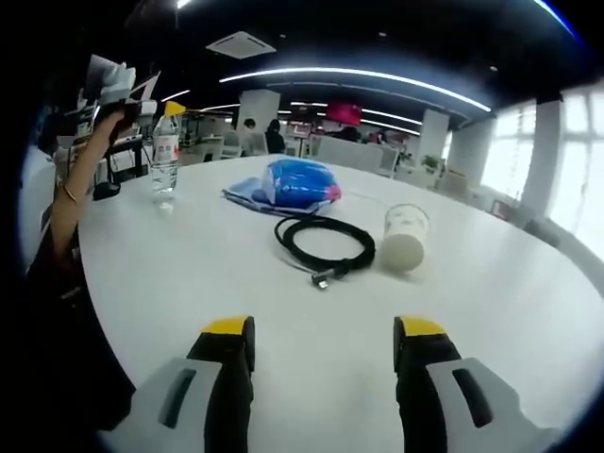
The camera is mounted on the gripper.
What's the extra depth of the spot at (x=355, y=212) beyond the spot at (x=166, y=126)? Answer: My estimate is 18.4 cm.
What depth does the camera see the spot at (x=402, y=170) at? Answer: Estimated at 288.1 cm.
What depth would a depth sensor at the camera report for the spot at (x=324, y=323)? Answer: 16.1 cm, roughly.
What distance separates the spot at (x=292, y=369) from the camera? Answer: Looks like 11.6 cm.
